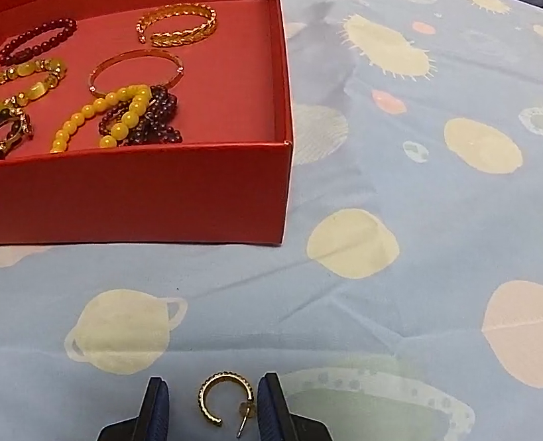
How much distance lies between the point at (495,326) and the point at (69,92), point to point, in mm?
253 millimeters or so.
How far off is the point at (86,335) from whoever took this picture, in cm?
Roughly 12.9 centimeters.
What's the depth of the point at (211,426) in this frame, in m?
The camera is 0.112 meters from the point at (211,426).
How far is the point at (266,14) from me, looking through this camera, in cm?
The point at (266,14) sits about 27.7 centimeters away.
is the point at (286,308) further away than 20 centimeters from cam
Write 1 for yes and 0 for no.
0
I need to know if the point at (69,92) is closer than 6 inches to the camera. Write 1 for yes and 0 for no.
0
